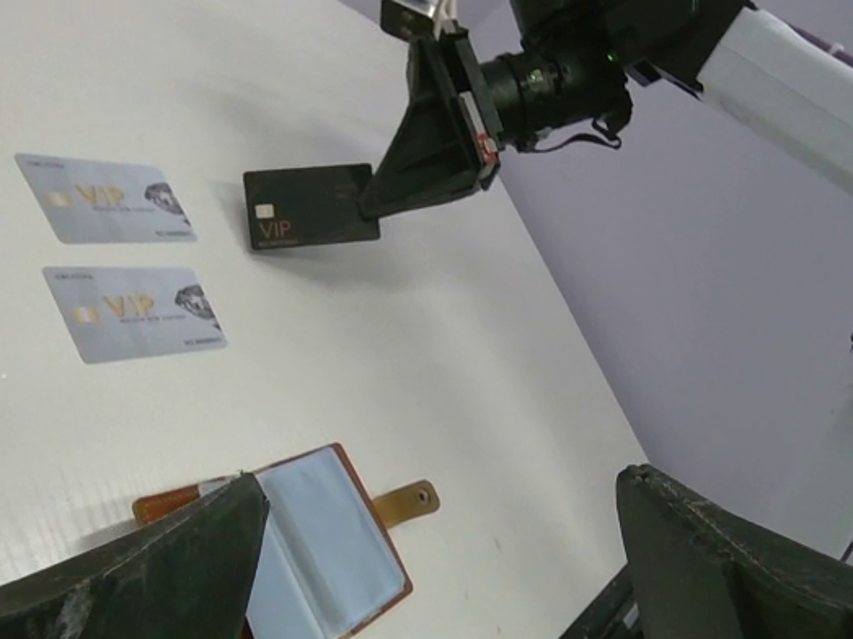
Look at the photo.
If you nudge a selection box from the silvery light-blue card near [93, 202] to the black credit card near [299, 207] on this image using arrow keys, do you press right or left? right
After a 90-degree clockwise rotation of the image, is the silvery light-blue card near [93, 202] positioned above or below the black credit card near [299, 207]? above
